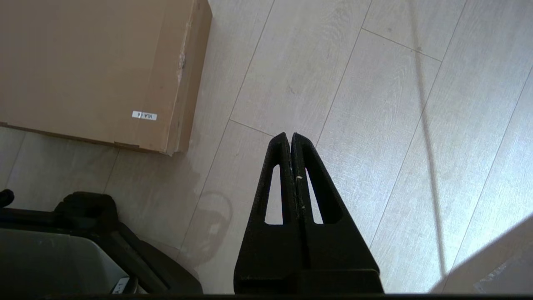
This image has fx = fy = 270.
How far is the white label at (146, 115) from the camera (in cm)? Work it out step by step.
Actual size ≈ 4.2 cm
Endpoints: (132, 113), (156, 117)
Size in the image = √((156 − 132)² + (117 − 113)²) = 24 px
Distance = focal length × actual size ÷ size in the image = 270 × 4.2 ÷ 24 = 47.2 cm
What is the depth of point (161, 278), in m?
0.41
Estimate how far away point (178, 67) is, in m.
0.47
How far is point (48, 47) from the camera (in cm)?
45.6
